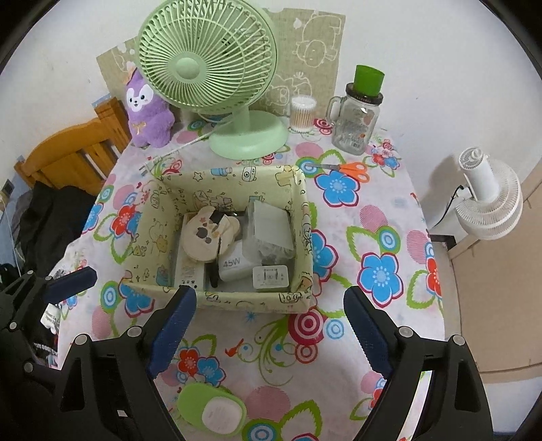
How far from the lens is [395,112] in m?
0.42

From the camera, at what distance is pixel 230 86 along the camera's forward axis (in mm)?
226

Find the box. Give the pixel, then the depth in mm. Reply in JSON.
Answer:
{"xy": [149, 234], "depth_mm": 231}

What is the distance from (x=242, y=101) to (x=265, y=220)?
0.618 feet

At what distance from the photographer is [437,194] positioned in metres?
0.68

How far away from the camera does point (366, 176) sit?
372 mm

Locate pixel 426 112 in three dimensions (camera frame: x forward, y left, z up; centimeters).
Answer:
(39.0, -44.2, 33.6)

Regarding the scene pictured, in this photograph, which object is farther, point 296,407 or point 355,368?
point 355,368

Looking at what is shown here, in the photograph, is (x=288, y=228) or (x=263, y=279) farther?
(x=288, y=228)

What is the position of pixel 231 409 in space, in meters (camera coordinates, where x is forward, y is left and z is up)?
(0.180, 0.046, -0.212)

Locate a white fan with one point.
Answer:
(488, 204)

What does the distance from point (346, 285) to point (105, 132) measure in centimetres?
73.0

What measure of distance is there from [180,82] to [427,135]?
663 millimetres

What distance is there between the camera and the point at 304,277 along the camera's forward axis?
0.613ft

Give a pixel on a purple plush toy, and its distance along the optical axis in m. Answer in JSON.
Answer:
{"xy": [149, 112], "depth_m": 0.362}

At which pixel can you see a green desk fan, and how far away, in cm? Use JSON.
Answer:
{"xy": [244, 136], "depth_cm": 40.2}

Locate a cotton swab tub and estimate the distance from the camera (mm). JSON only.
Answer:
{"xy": [301, 114], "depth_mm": 396}

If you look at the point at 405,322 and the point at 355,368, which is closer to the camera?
the point at 355,368

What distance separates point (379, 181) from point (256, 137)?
0.27m

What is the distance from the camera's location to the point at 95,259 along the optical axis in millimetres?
301

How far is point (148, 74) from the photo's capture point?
219 mm

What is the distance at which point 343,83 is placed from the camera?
38.3 cm

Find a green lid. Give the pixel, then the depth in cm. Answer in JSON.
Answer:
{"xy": [369, 81], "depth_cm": 25.8}
